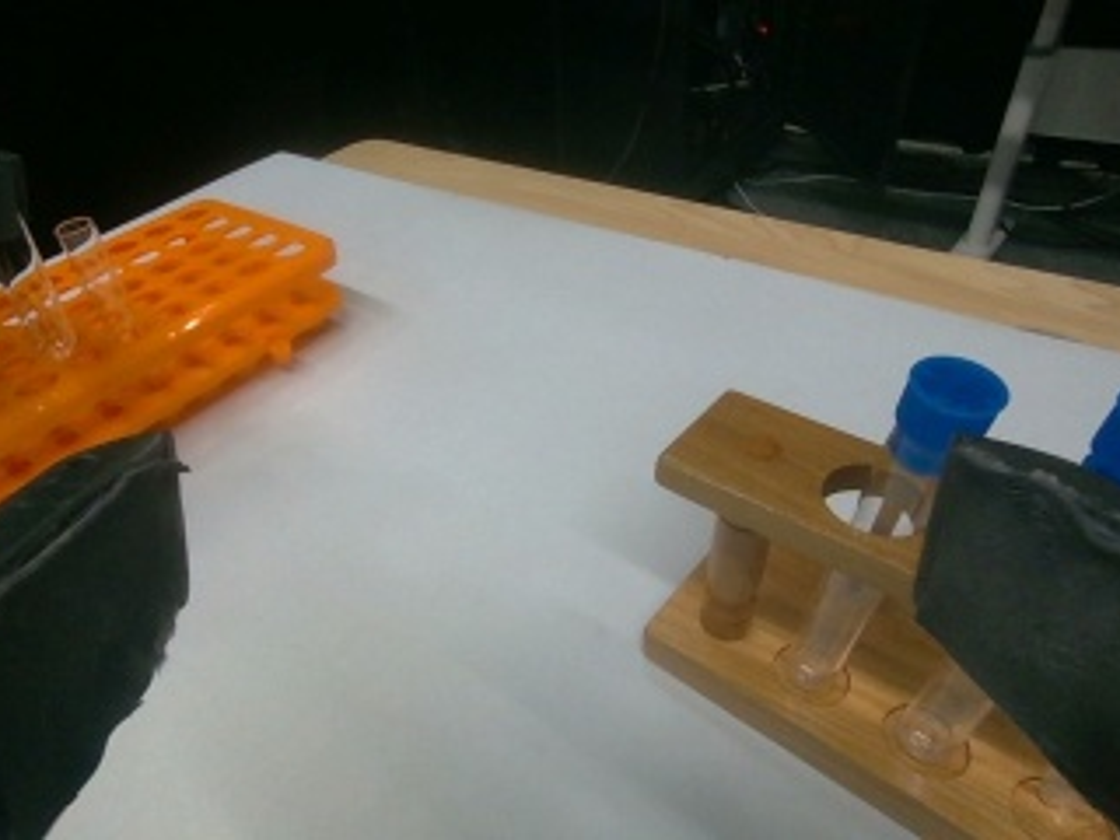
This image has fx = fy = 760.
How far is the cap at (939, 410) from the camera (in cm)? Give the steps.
Physical size ~ 2.2 cm
Edges: (901, 463), (974, 365)
Apparent size = sqrt((974 - 901)**2 + (463 - 365)**2) = 122 px
Distance from the camera = focal length * physical size / apparent size = 760 * 2.2 / 122 = 13.7 cm
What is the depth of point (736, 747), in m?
0.213
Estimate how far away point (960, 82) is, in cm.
174.9
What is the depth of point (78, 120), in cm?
104.6
